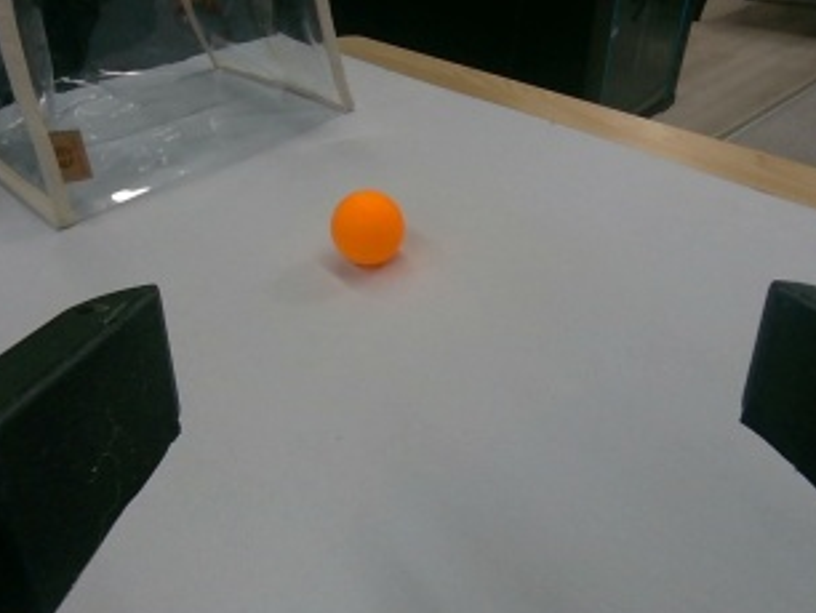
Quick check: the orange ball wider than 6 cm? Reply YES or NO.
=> NO.
